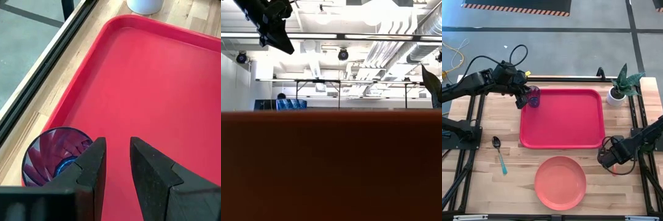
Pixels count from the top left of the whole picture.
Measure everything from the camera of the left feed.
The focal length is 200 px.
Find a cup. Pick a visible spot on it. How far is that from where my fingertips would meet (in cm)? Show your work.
Where the fingertips would meet: at (120, 147), depth ≈ 11.0 cm
Cup: at (52, 156), depth ≈ 25.5 cm
Forward = object depth - fingertip depth = 25.5 - 11.0 = 14.5 cm
Right of the fingertips ≈ -7.4 cm
Down from the fingertips ≈ 3.7 cm
Total distance = √(forward² + right² + down²) = √(14.5² + (-7.4)² + 3.7²) = 16.7 cm
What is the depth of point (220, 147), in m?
0.35
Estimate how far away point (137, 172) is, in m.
0.09
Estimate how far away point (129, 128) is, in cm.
36.8
